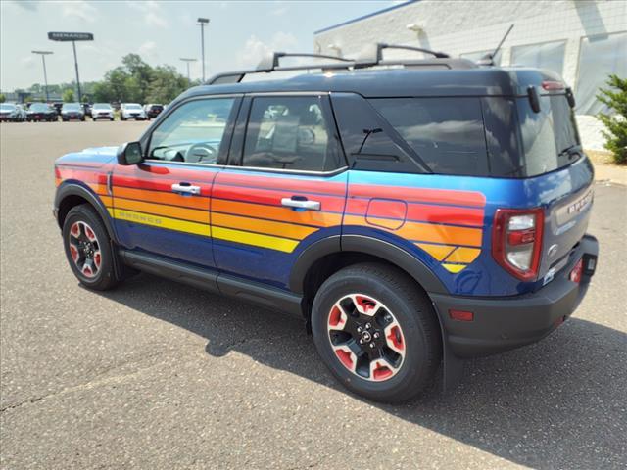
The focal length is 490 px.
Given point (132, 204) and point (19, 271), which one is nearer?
point (132, 204)

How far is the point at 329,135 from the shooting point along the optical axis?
2.82 m

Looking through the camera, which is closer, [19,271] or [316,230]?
[316,230]

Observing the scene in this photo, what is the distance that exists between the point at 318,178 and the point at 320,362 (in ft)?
4.14

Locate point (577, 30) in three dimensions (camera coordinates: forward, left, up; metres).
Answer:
(13.57, -7.30, 5.65)

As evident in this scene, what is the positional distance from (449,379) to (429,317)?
13.6 inches

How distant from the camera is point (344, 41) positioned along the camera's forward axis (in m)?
25.5

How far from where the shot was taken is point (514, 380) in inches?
119

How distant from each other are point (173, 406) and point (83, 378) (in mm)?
704

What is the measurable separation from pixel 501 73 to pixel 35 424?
117 inches

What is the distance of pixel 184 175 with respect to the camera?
346 cm

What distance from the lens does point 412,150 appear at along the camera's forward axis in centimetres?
252

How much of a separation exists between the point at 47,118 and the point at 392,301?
45338mm

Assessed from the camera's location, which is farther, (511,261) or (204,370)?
(204,370)

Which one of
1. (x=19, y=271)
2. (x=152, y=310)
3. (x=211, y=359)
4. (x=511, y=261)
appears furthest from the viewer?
(x=19, y=271)

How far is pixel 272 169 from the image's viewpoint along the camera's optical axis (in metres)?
3.04

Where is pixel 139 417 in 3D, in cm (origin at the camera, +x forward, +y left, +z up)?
(270, 96, -100)

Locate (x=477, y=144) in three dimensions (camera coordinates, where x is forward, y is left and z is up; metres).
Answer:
(2.33, -0.78, 0.43)

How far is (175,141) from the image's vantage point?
3855mm

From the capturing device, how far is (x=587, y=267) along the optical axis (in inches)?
120

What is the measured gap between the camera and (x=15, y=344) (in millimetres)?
3486

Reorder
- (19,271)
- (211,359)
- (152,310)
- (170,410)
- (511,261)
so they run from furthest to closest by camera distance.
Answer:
1. (19,271)
2. (152,310)
3. (211,359)
4. (170,410)
5. (511,261)

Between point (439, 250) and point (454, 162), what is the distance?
0.44 metres
